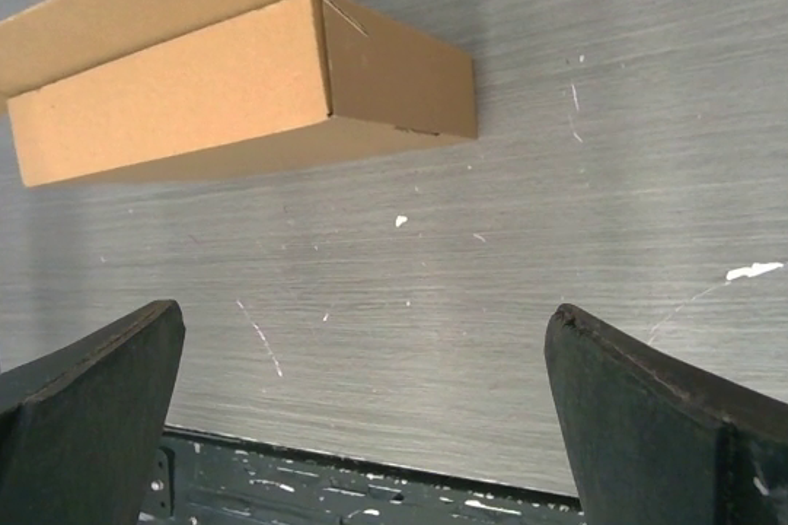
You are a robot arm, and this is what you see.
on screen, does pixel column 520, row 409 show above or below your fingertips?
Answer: Below.
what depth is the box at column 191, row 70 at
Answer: 33.3 cm.
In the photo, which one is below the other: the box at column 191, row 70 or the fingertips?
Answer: The fingertips.
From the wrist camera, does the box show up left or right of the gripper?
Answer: Left.
